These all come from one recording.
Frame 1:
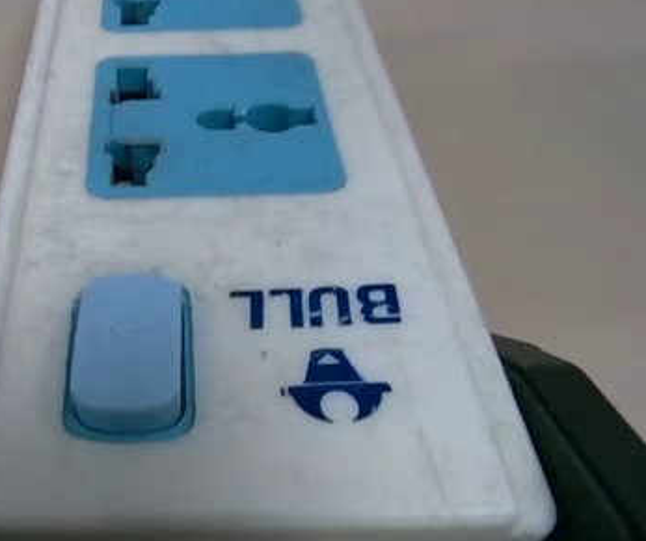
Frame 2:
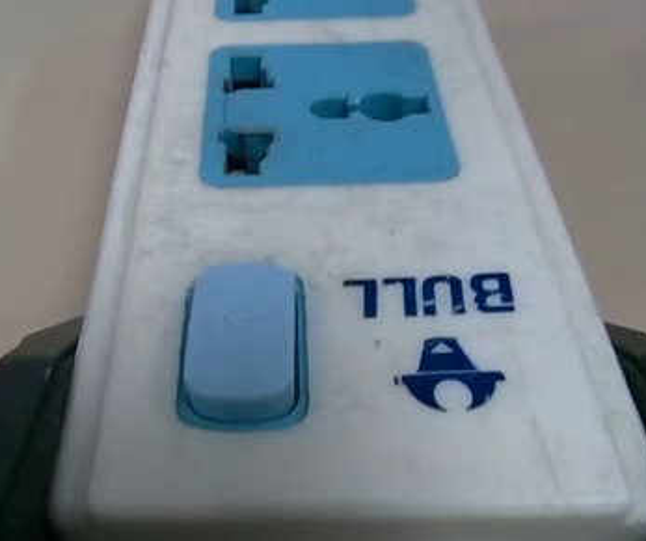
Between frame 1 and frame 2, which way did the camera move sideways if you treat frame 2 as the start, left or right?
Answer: right
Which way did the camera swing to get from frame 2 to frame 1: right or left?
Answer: right
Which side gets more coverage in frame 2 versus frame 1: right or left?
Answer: left
